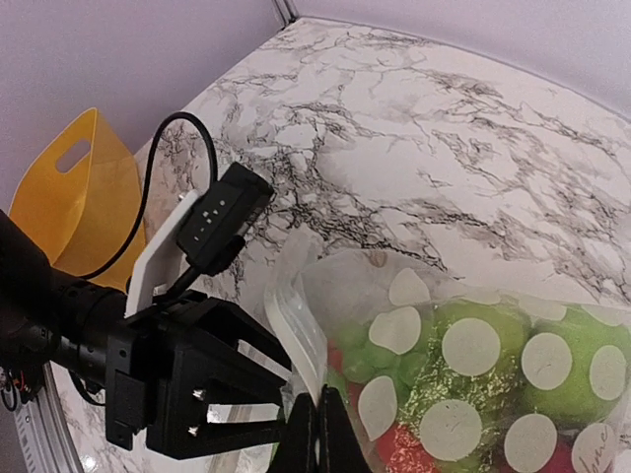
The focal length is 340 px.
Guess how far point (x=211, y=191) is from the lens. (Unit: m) 0.150
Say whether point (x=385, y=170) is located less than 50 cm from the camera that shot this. Yes
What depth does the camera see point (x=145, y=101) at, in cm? 54.8
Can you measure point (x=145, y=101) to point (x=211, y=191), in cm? 52.5
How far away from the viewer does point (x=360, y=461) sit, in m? 0.060
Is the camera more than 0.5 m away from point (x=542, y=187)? No
